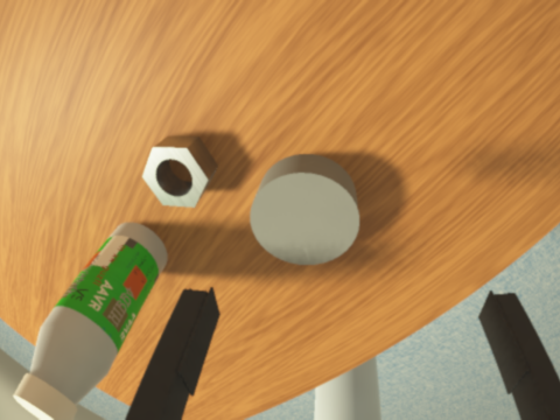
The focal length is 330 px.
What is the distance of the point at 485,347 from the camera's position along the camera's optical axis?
1.521 m

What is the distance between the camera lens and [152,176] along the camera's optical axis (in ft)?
0.518

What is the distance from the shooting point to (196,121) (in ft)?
0.517

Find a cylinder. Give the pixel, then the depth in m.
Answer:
[306,210], 0.149 m

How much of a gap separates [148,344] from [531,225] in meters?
0.324

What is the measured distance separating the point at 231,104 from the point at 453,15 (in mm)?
112

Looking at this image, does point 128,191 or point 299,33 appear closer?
point 299,33

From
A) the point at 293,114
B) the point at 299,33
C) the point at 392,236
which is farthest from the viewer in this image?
the point at 392,236

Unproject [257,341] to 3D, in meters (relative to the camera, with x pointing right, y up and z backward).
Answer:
(-0.019, -0.103, -0.244)

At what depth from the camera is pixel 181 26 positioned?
0.133 m

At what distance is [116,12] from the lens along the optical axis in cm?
13.1

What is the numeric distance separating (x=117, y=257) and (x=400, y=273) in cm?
16.9

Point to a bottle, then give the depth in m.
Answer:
(91,322), 0.134 m

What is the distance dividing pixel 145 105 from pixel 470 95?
0.163m

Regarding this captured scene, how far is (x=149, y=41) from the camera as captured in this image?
0.138 m

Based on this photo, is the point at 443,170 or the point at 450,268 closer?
the point at 443,170

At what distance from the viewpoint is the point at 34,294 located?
274mm

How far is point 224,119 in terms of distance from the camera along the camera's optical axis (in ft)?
0.509

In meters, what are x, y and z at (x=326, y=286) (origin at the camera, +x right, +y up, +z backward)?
(0.029, -0.049, -0.203)

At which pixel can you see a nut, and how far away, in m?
(169,181), 0.169 m
